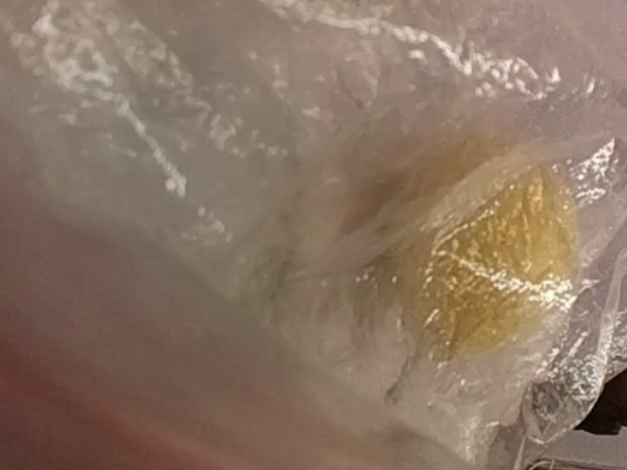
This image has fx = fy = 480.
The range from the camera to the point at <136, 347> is 3 inches.
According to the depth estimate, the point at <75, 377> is 3 inches from the camera.
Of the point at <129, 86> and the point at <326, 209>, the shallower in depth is the point at <129, 86>.
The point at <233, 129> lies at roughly 4 inches from the camera.
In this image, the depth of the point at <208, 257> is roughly 4 inches.
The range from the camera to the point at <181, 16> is 4 inches.
